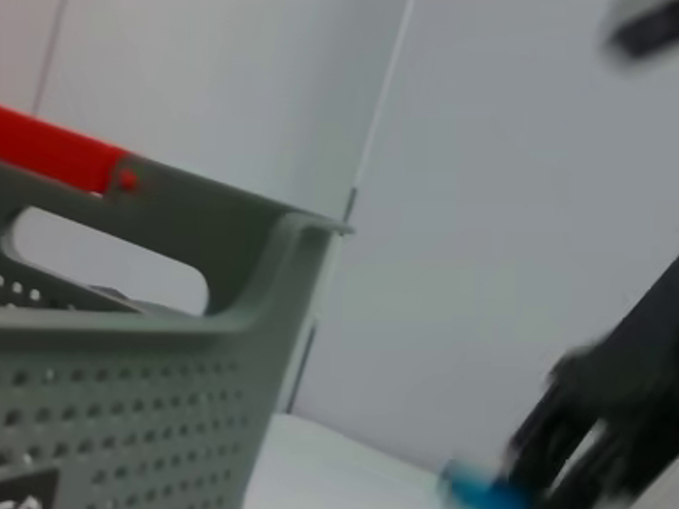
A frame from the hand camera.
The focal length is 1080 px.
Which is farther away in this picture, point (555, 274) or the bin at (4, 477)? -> Point (555, 274).
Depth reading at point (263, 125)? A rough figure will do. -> 82 centimetres.
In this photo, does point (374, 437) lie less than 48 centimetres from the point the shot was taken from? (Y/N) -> N.
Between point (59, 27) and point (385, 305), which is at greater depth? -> Point (385, 305).
